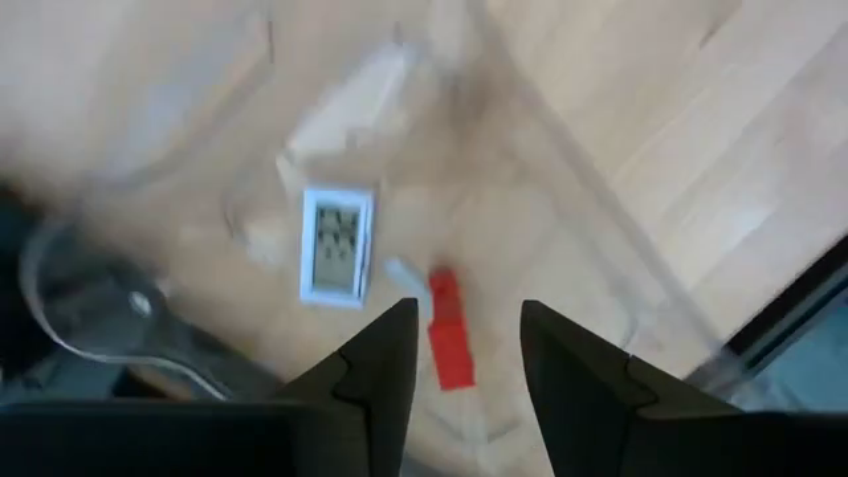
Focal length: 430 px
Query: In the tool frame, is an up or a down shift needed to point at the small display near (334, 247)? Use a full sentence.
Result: In the end effector's frame, the vertical direction toward the small display near (334, 247) is down.
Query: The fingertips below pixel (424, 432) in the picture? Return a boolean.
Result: False.
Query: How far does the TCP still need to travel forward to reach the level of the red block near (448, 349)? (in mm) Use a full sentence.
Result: The along-axis distance from the fingertips to the red block near (448, 349) works out to 66 millimetres.
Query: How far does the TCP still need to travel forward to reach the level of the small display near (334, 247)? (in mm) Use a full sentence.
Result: The along-axis distance from the fingertips to the small display near (334, 247) works out to 114 millimetres.
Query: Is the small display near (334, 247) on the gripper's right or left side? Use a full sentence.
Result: In this image, the small display near (334, 247) sits on the gripper's left.
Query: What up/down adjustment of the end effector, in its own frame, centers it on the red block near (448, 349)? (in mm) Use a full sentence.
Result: In the gripper's frame, the vertical correction needed to align with the red block near (448, 349) is 54 millimetres down.
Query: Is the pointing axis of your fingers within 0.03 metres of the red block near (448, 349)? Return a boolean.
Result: false
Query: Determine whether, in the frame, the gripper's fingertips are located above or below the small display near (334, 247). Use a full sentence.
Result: In the frame, the gripper's fingertips are below the small display near (334, 247).
